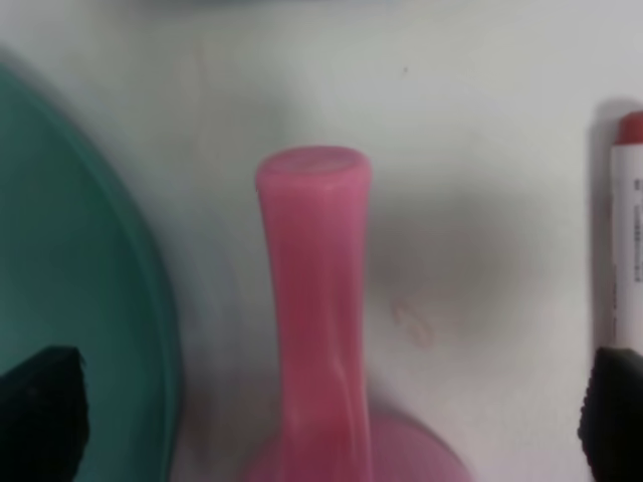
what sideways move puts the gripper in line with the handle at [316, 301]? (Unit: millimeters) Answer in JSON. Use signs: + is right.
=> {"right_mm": -5}
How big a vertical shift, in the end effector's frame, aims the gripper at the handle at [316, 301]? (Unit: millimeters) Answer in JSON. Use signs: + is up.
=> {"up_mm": 25}
